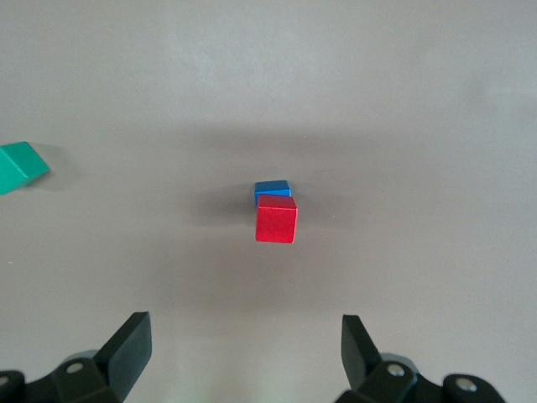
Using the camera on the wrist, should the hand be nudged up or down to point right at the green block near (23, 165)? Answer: up
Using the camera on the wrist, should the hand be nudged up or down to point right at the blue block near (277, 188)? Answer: up
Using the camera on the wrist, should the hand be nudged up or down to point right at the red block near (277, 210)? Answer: up
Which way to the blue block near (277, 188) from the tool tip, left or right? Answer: right
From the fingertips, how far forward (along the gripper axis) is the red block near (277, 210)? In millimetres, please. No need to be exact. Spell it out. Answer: two hundred forty millimetres
